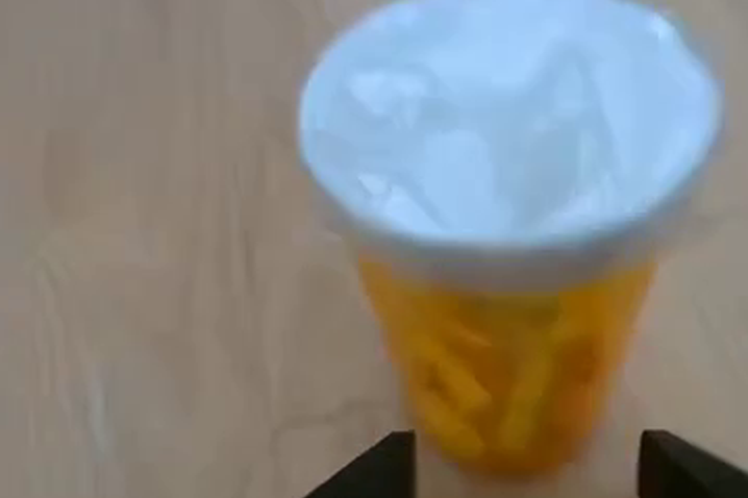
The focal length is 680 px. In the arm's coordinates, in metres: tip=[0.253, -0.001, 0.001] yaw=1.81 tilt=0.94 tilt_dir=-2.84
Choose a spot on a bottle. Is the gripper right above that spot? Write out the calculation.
Bottle: at (511, 213)
Where the gripper would land: (525, 455)
Error right in the picture ≈ -0.001 m
Error up in the picture ≈ 0.003 m
Picture right, in the arm's axes = (cos(yaw), sin(yaw)) = (cos(1.81), sin(1.81)) = (-0.237, 0.972)
Picture up, in the arm's axes = (-sin(yaw), cos(yaw)) = (-0.972, -0.237)
Move = error right * picture right + error up * picture up = -0.001 * (-0.237, 0.972) + 0.003 * (-0.972, -0.237) = (-0.003, -0.002) m
Goal = tip + move = (0.253, -0.001) + (-0.003, -0.002) = (0.250, -0.003) m
Length of the move = sqrt((-0.003)^2 + (-0.002)^2) = 0.004 m
Lined up (within 0.02 m)? 0.004 < 0.02, so yes
